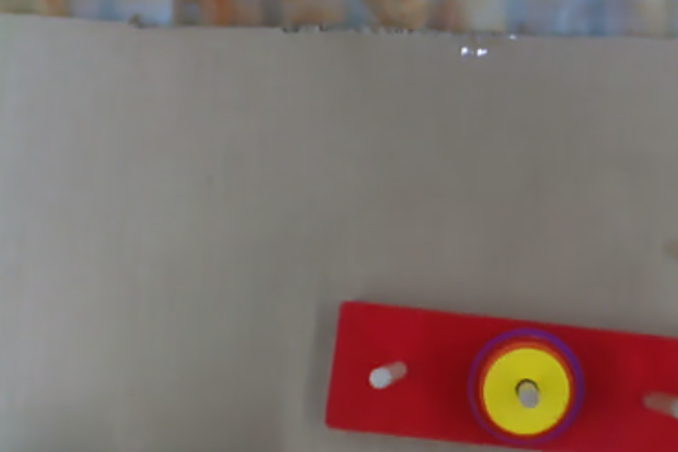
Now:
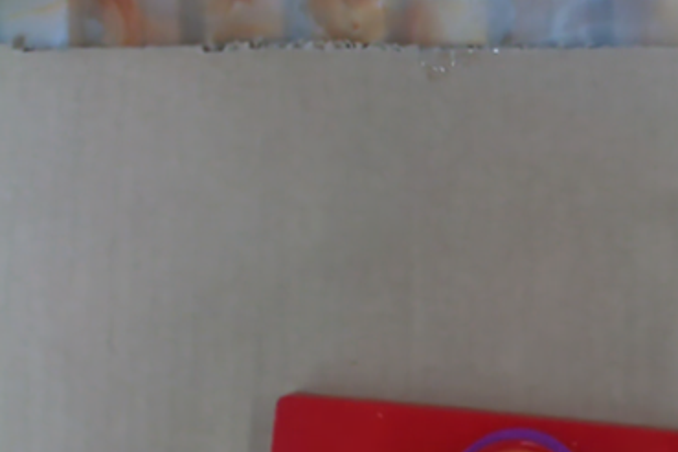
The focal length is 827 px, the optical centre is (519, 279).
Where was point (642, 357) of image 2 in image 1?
[623, 278]
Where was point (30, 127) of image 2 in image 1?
[143, 88]
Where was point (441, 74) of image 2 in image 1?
[470, 55]
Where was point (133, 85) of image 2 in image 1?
[226, 57]
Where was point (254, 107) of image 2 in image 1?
[322, 77]
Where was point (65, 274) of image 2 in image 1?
[170, 205]
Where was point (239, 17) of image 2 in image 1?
[311, 6]
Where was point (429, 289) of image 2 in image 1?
[457, 222]
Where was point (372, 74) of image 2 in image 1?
[415, 53]
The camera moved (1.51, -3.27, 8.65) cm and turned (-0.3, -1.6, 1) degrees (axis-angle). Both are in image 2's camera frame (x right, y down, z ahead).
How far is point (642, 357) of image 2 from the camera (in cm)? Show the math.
Match in image 1: (623, 278)
Lens distortion: small
With the camera's turn undone = (623, 278) rotated by (0.3, 1.6, -1) degrees = (646, 272)
Shift in y = 272 − 357 = -85 px
Pixels from centre = 272 − 279 = -7 px
Depth = (focal length × move down − pixels from centre × move ahead) / shift = (827 × (-3.27) − (-7) × 8.65) / (-85) = (-2704.29 − (-60.55)) / (-85) = -2643.74 / (-85) = 31.1 cm
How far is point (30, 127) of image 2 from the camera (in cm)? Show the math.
Match in image 1: (143, 88)
Lens distortion: small
With the camera's turn undone = (143, 88) rotated by (0.3, 1.6, -1) degrees = (167, 92)
Shift in x = 167 − 30 = 137 px
Pixels from centre = 167 − 519 = -352 px
Depth = (focal length × move right − pixels from centre × move ahead) / shift = (827 × 1.51 − (-352) × 8.65) / 137 = (1248.77 − (-3044.8)) / 137 = 4293.57 / 137 = 31.3 cm
